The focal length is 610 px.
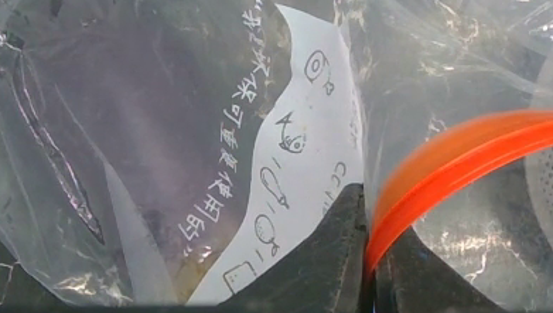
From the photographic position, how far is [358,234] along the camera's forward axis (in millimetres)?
109

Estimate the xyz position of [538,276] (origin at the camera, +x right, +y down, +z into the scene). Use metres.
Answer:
(0.141, 0.066, 0.316)

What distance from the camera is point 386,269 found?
0.092 m

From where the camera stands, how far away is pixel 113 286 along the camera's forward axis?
0.297 metres

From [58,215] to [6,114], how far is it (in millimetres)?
51

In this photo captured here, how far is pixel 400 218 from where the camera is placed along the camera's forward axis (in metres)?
0.109

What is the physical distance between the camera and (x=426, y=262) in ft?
0.306

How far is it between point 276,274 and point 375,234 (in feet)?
0.080

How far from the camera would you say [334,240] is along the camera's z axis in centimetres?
10.5

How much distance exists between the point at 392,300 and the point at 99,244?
0.758 feet

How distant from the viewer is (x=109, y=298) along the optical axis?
29.9 cm

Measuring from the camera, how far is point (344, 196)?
0.437 feet

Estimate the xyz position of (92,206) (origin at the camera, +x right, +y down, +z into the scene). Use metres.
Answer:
(-0.078, 0.021, 0.282)

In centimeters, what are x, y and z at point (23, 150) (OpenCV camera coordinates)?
(-11.1, -0.3, 29.4)

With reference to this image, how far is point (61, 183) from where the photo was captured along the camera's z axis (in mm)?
289
